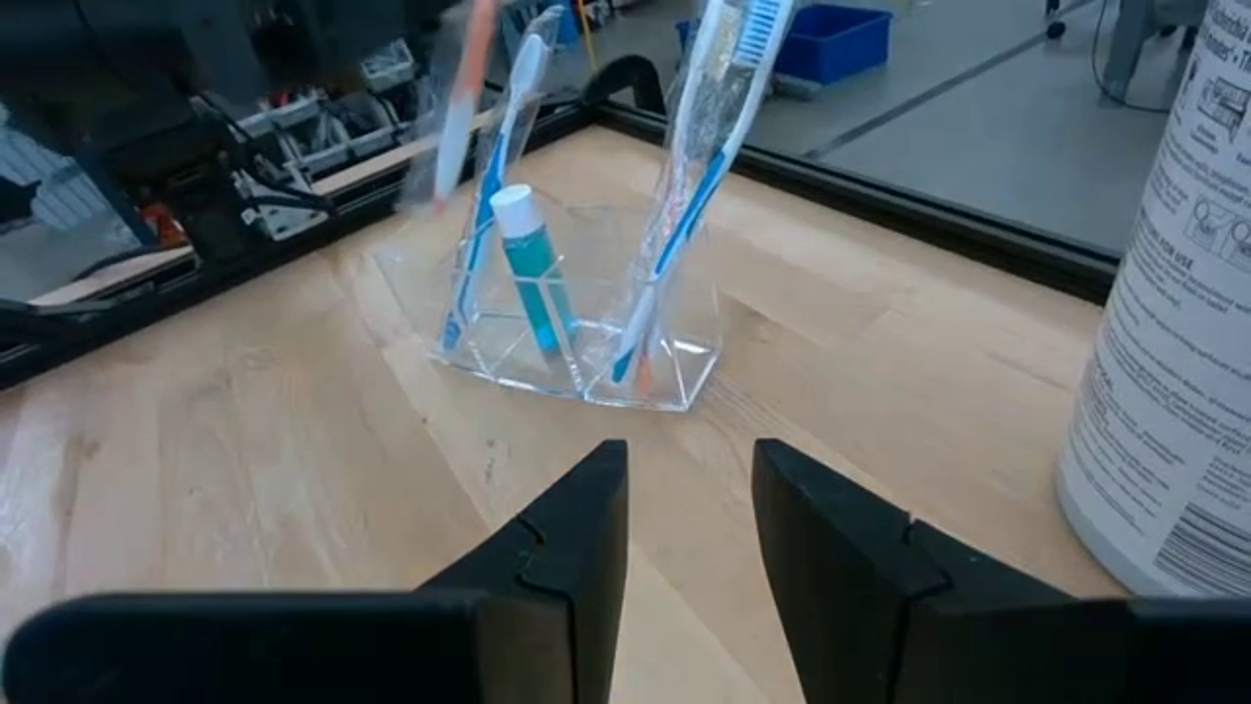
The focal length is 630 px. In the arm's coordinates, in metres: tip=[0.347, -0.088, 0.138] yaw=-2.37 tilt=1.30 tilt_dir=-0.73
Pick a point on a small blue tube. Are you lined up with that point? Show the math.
Small blue tube: pixel (528, 264)
Where the gripper would land if lowered vertically: below the image
Gap right in the image ≈ -0.082 m
Gap up in the image ≈ 0.220 m
Image right, in the arm's axes = (cos(yaw), sin(yaw)) = (cos(-2.37), sin(-2.37)) = (-0.717, -0.697)
Image up, in the arm's axes = (-sin(yaw), cos(yaw)) = (0.697, -0.717)
Move = gap right × image right + gap up × image up = -0.082 × (-0.717, -0.697) + 0.220 × (0.697, -0.717) = (0.212, -0.101) m
Target = tip + move = (0.347, -0.088) + (0.212, -0.101) = (0.559, -0.189) m
Length of the move = √(0.212² + (-0.101)²) = 0.235 m
Lined up (within 0.02 m)? 0.235 ≥ 0.02, so no
